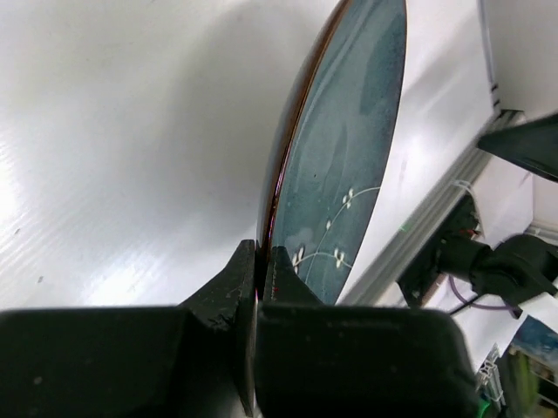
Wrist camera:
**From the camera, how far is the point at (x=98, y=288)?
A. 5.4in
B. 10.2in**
B. 10.2in

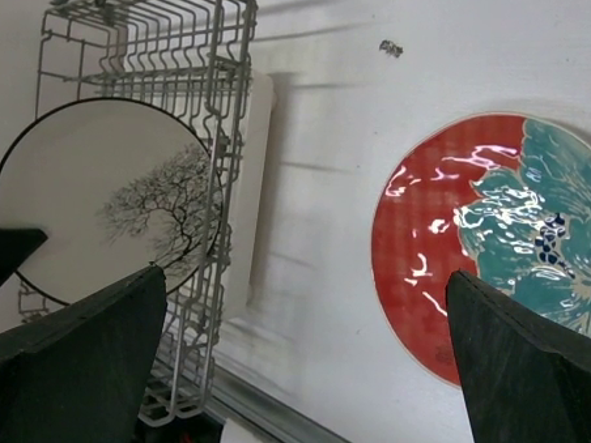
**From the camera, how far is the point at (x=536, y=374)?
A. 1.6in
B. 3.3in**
B. 3.3in

